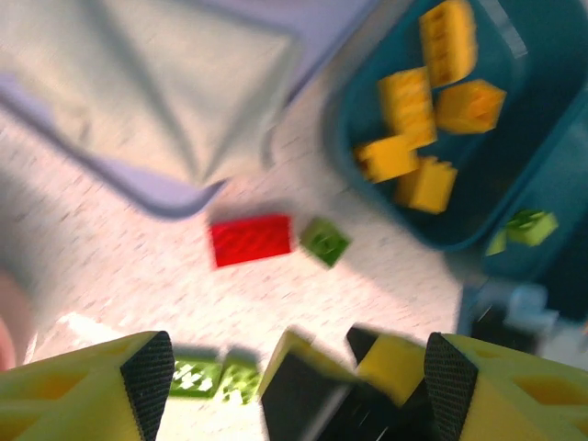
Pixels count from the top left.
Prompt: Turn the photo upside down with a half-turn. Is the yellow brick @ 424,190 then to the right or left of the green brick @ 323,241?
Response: left

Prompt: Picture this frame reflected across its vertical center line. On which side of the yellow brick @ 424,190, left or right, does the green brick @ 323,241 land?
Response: right

